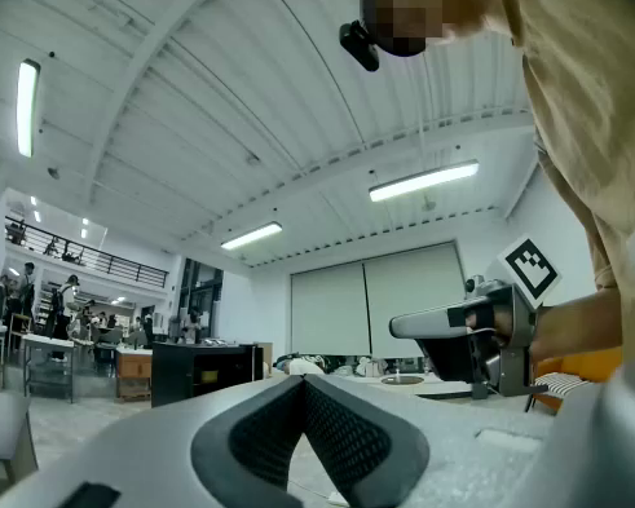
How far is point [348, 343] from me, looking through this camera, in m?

Depth: 3.530 m.

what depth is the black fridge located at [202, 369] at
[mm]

782 mm.

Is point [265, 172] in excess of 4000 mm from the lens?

nope

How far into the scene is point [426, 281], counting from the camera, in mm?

3320 mm or so.

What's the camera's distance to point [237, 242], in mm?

Estimated at 2944 mm.

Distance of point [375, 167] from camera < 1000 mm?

nope

